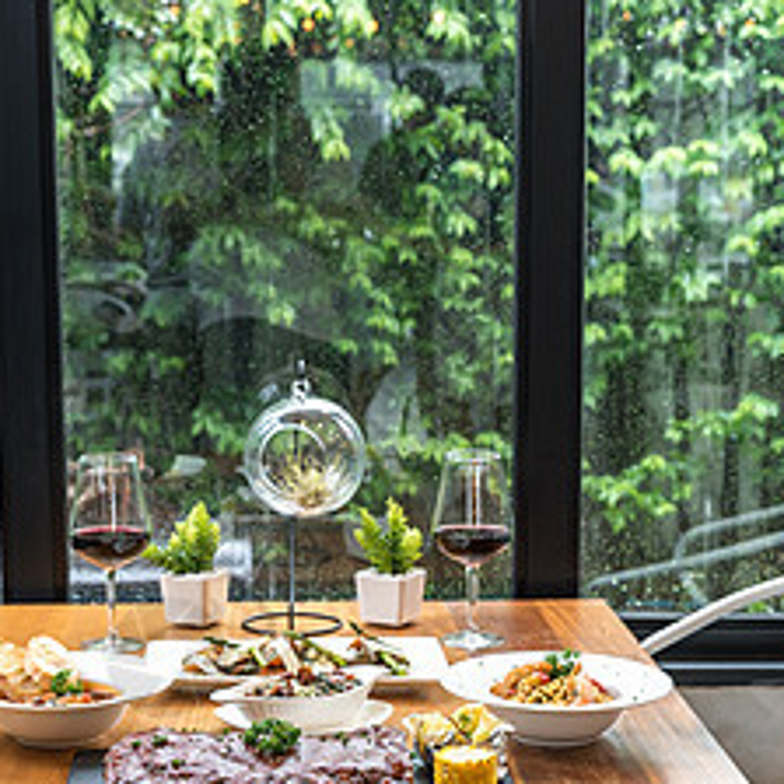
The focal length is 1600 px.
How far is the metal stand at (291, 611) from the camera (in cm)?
228.5
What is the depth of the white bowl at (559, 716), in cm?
174.7
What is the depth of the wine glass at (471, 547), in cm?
215.0
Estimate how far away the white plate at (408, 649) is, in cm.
202.3
